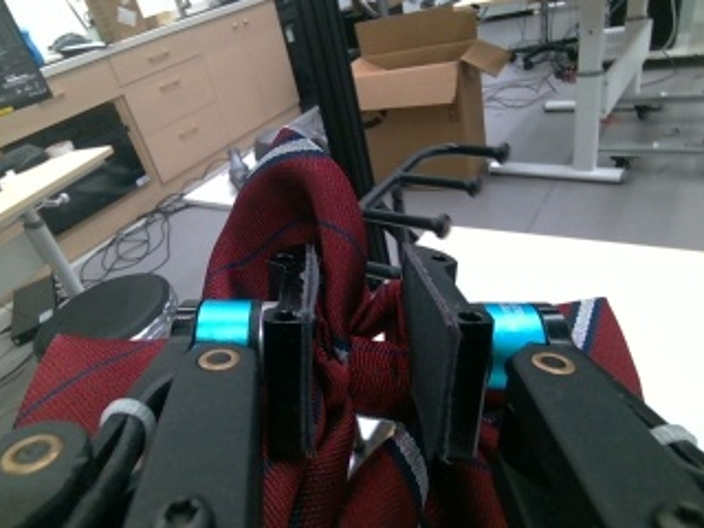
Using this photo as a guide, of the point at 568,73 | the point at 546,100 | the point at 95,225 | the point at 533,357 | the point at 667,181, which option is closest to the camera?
the point at 533,357

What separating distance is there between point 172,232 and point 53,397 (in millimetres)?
2409

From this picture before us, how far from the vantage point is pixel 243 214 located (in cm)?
12.0

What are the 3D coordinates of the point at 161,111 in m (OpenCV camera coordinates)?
(-1.066, -0.856, 2.587)

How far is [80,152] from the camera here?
1383 mm

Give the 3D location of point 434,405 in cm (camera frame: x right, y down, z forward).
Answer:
(1.4, 2.5, 8.5)

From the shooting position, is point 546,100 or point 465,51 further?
point 546,100

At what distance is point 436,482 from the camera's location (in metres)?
0.092

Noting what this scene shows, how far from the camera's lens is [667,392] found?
1.171ft

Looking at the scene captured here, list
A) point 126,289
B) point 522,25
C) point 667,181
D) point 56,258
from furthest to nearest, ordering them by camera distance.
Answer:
point 522,25
point 667,181
point 56,258
point 126,289

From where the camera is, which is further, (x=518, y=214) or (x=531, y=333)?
(x=518, y=214)

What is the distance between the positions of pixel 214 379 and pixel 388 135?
2130 millimetres

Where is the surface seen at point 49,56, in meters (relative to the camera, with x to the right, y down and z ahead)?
(-1.515, -1.043, 2.258)

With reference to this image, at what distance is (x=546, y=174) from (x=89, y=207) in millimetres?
2150

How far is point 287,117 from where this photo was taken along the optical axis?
346.8 cm

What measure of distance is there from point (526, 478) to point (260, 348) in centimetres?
4.4

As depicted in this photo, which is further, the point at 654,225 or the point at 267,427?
the point at 654,225

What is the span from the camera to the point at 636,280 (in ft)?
1.527

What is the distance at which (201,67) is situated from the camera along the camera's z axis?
277.3cm

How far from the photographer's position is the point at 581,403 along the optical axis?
63 millimetres

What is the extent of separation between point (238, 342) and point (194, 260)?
81.35 inches

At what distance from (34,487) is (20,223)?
1.885 meters

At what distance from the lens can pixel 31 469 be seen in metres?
0.050
